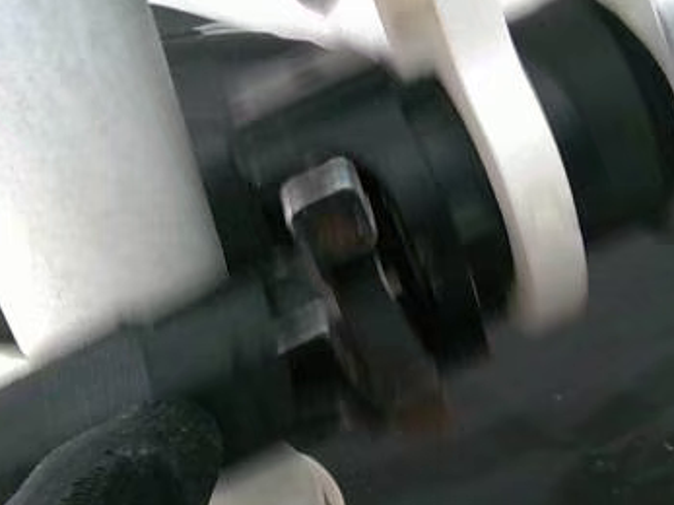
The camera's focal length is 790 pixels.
farther target (the spot at <133, 414>, the spot at <420, 150>): the spot at <420, 150>
the spot at <371, 78> range from camera: 13.5cm
the spot at <327, 416> depth (from camera): 13.5cm
distance camera to the spot at <441, 267>: 12.9cm
the spot at <482, 472> range from camera: 26.4cm
